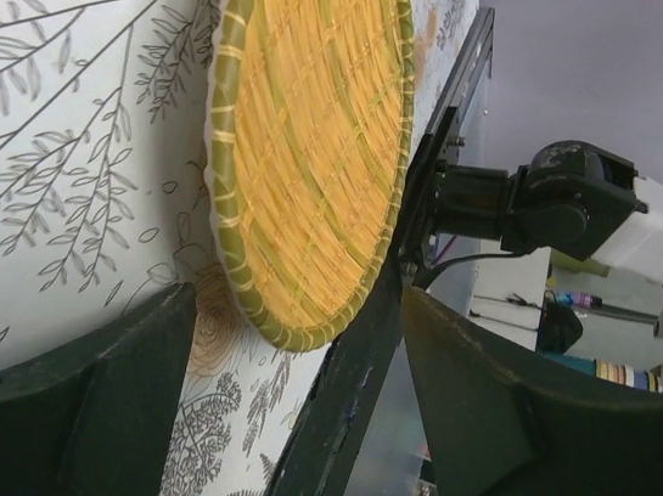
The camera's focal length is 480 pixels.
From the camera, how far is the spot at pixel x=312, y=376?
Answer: 26.0 cm
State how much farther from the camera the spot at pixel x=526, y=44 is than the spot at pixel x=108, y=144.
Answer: 48.2 cm
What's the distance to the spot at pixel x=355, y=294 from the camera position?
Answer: 23.8 cm
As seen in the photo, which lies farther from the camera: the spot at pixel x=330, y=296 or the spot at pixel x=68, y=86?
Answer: the spot at pixel x=330, y=296
